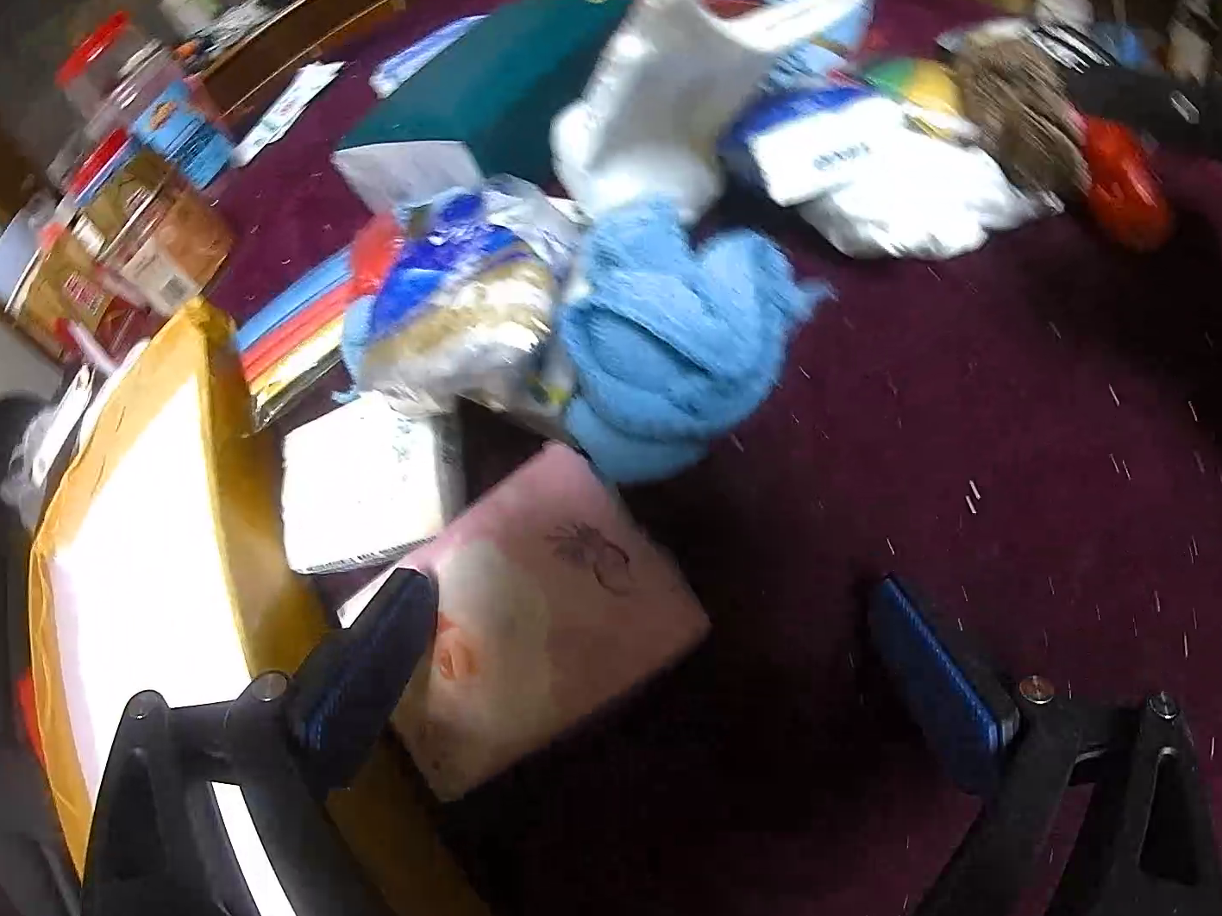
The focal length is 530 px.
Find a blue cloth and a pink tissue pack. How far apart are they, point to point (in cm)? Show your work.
Blue cloth: pixel (677, 336), depth ≈ 9.9 cm
Pink tissue pack: pixel (562, 605), depth ≈ 10.3 cm
Difference in the image plane ≈ 5.8 cm
Depth difference = 10.3 − 9.9 = 0.4 cm
Straight-line distance = √(difference in the image plane² + depth difference²) = √(5.8² + 0.4²) = 5.8 cm
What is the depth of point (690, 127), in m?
0.121
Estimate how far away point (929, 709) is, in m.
0.076
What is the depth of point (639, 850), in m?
0.094
